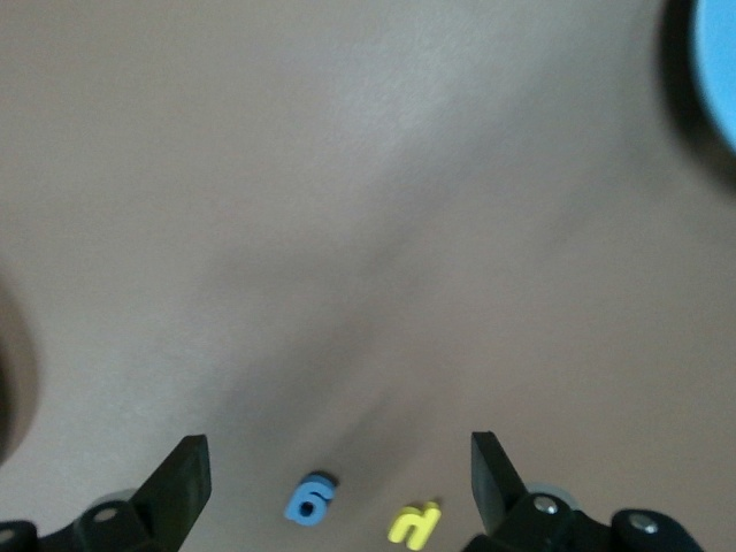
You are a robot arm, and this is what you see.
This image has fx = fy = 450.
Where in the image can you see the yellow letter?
column 414, row 523
